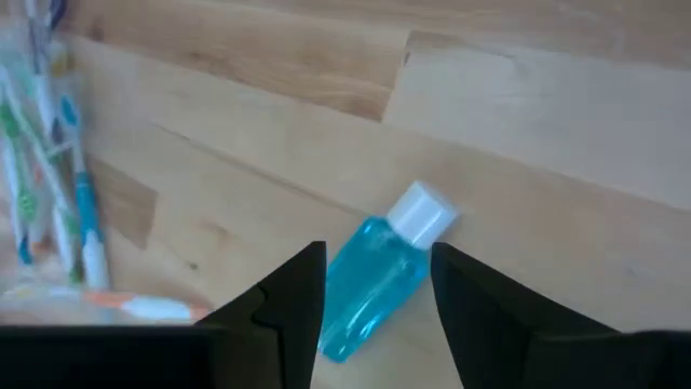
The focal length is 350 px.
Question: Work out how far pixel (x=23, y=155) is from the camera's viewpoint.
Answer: 11.9 in

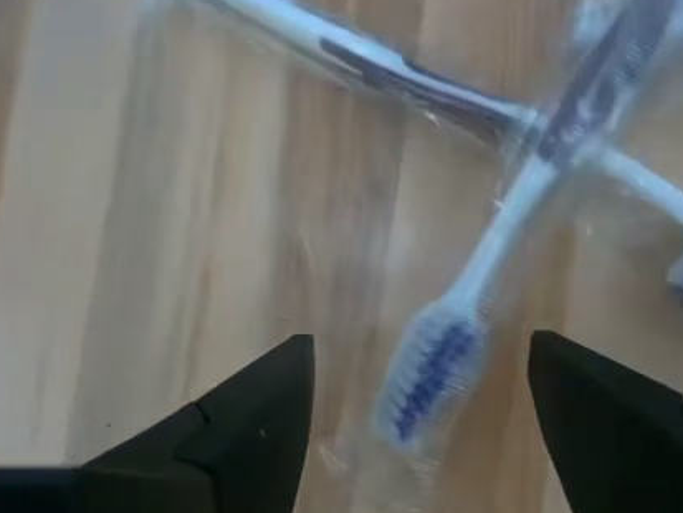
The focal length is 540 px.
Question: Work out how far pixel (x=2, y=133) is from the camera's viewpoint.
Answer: 7.1 in

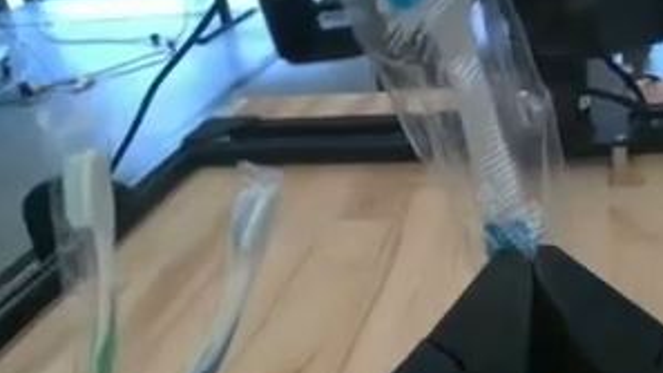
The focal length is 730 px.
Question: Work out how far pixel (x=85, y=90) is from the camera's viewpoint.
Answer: 163.3 in

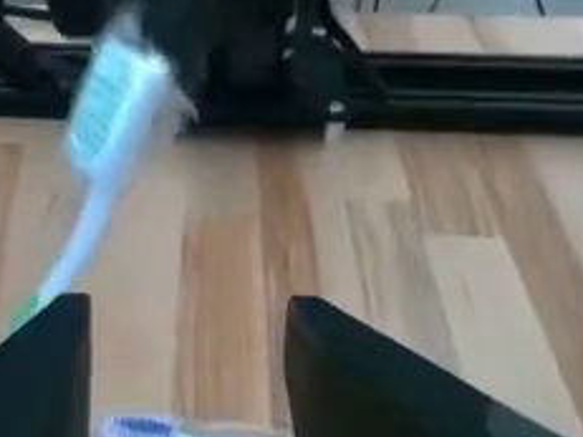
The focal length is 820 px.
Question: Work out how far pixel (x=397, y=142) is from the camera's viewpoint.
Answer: 21.6 in

